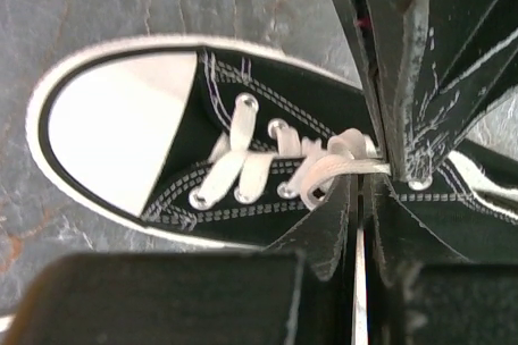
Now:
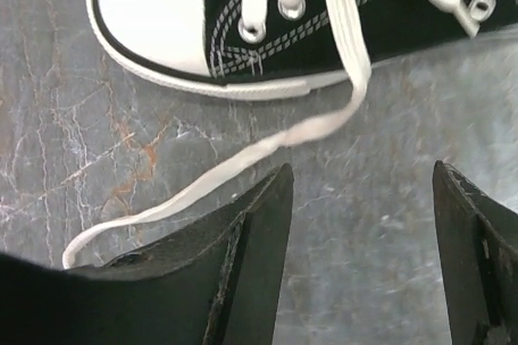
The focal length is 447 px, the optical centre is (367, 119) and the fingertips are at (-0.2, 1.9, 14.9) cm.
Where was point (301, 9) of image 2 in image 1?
[253, 199]
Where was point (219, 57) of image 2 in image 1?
[159, 210]
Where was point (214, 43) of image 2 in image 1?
[161, 200]
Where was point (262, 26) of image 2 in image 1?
[213, 201]
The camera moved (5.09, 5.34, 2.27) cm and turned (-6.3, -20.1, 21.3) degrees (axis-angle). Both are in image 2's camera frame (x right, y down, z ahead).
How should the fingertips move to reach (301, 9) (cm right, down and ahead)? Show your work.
Same point in image 1: (253, 199)
Lens distortion: small
With the camera's turn undone = (253, 199) rotated by (6.3, 20.1, -21.3) degrees = (436, 155)
Shift in y = 155 - 9 = 146 px
Pixels from centre = 155 - 119 = 36 px
Depth = (focal length · move down - pixels from centre · move ahead) / shift = (447 · 5.34 - 36 · 2.27) / 146 = (2386.98 - 81.72) / 146 = 2305.26 / 146 = 15.8 cm
Right of the camera = (x - centre x) · depth / focal length = (301 - 367) · 15.8 / 447 = -2.3 cm
Down from the camera = (y - centre y) · depth / focal length = (9 - 119) · 15.8 / 447 = -3.9 cm
Offset = (right, down, depth) - fingertips = (-2.3, -3.9, 15.8) - (-0.2, 1.9, 14.9) = (-2.1, -5.8, 0.9) cm
Would closing now pinch that exact spot? no
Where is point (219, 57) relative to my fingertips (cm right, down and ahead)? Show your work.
Same point in image 1: (159, 210)
Lens distortion: small
With the camera's turn undone = (159, 210) rotated by (6.3, 20.1, -21.3) degrees = (361, 190)
Shift in x = 361 - 219 = 142 px
Pixels from centre = 361 - 367 = -6 px
Depth = (focal length · move right - pixels from centre · move ahead) / shift = (447 · 5.09 - (-6) · 2.27) / 142 = (2275.23 - (-13.62)) / 142 = 2288.85 / 142 = 16.1 cm
Right of the camera = (x - centre x) · depth / focal length = (219 - 367) · 16.1 / 447 = -5.3 cm
Down from the camera = (y - centre y) · depth / focal length = (57 - 119) · 16.1 / 447 = -2.2 cm
Offset = (right, down, depth) - fingertips = (-5.3, -2.2, 16.1) - (-0.2, 1.9, 14.9) = (-5.1, -4.1, 1.2) cm
Would closing now pinch that exact spot? no
